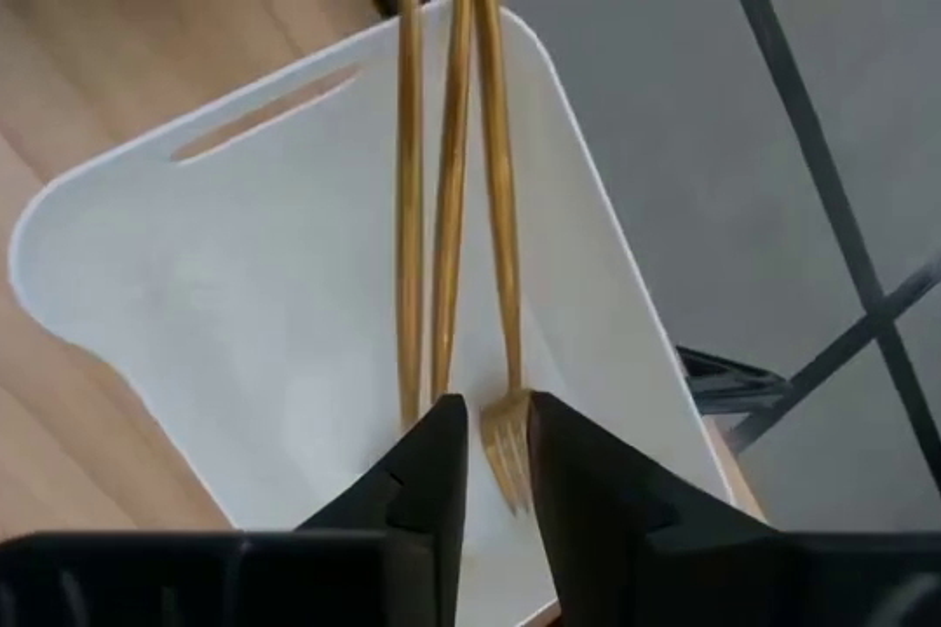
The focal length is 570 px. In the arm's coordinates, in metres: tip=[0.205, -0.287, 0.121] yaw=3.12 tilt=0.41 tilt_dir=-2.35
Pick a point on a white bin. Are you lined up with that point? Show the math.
White bin: at (244, 331)
Spot straight below the gripper: (390, 342)
Error right in the image ≈ -0.054 m
Error up in the image ≈ 0.006 m
Image right, in the arm's axes = (cos(yaw), sin(yaw)) = (cos(3.12), sin(3.12)) = (-1.000, 0.022)
Image up, in the arm's axes = (-sin(yaw), cos(yaw)) = (-0.022, -1.000)
Move = error right · image right + error up · image up = -0.054 · (-1.000, 0.022) + 0.006 · (-0.022, -1.000) = (0.054, -0.007) m
Target = tip + move = (0.205, -0.287) + (0.054, -0.007) = (0.259, -0.294) m
Distance to move = √(0.054² + (-0.007)²) = 0.054 m
Lined up (within 0.02 m)? 0.054 ≥ 0.02, so no
